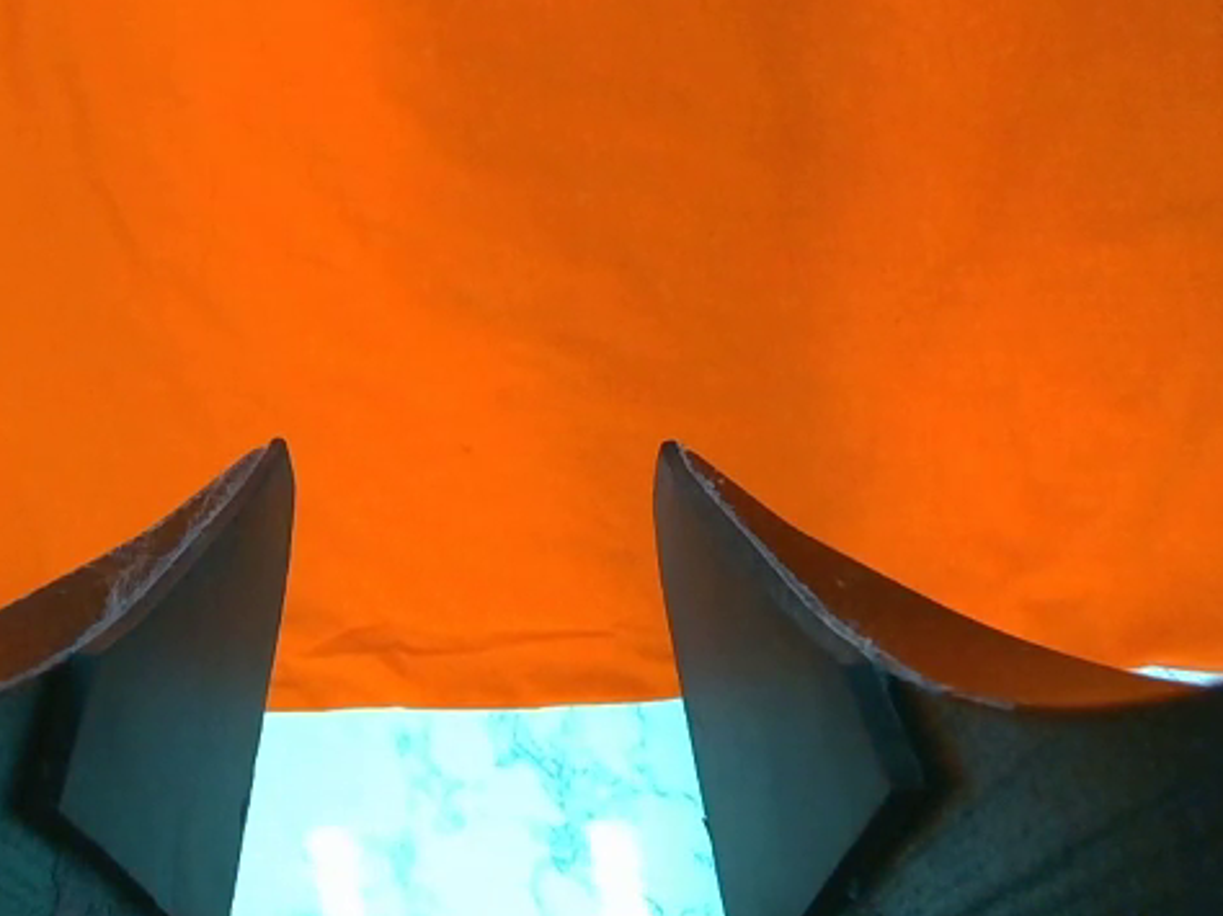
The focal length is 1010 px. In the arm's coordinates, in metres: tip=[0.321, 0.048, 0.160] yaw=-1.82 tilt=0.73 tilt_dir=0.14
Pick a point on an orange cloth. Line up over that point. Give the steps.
Orange cloth: pixel (468, 104)
Going straight down, the gripper lands at: (643, 307)
Offset right in the picture ≈ -0.051 m
Offset up in the picture ≈ 0.056 m
Picture right, in the arm's axes = (cos(yaw), sin(yaw)) = (cos(-1.82), sin(-1.82)) = (-0.247, -0.969)
Picture up, in the arm's axes = (-sin(yaw), cos(yaw)) = (0.969, -0.247)
Move = offset right × picture right + offset up × picture up = -0.051 × (-0.247, -0.969) + 0.056 × (0.969, -0.247) = (0.067, 0.036) m
Goal = tip + move = (0.321, 0.048) + (0.067, 0.036) = (0.388, 0.084) m
Distance to move = √(0.067² + 0.036²) = 0.076 m
Lined up to begin with (within 0.02 m)? 0.076 ≥ 0.02, so no
